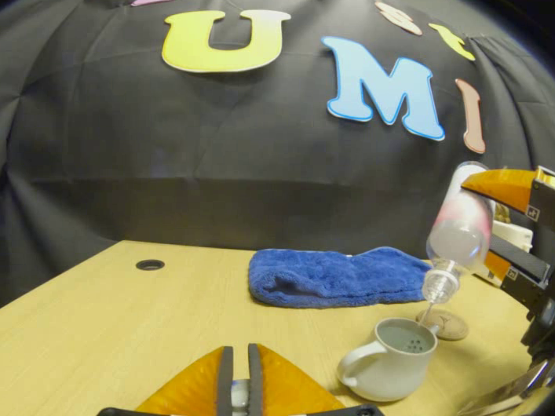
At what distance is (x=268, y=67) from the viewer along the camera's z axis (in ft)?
1.847

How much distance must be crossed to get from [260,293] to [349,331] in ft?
0.484

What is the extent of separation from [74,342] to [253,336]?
22.6cm

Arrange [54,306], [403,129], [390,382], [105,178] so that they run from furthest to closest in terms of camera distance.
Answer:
[403,129], [105,178], [54,306], [390,382]

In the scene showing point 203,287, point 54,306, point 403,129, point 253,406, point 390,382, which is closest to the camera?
point 253,406

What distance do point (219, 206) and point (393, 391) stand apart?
0.541 m

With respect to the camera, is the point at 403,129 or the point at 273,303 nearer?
the point at 273,303

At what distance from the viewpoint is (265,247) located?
2.033 ft

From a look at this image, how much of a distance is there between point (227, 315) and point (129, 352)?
0.148m

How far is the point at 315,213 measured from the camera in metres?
0.620

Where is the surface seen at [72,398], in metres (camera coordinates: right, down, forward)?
(-0.175, 0.187, 0.098)

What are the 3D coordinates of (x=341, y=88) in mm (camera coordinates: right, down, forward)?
(183, -368, 593)

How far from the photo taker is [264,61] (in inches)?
21.24

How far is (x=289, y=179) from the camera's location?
0.602 metres

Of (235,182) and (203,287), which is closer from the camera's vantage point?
(203,287)

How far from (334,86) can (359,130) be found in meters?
0.149

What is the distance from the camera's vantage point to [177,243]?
0.598m

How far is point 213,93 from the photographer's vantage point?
1.788ft

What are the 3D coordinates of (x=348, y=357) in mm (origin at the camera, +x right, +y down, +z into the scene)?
(65, 136, 168)

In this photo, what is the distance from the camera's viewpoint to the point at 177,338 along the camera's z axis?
0.240 metres

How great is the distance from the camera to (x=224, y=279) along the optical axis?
0.438m

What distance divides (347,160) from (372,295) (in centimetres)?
38.1
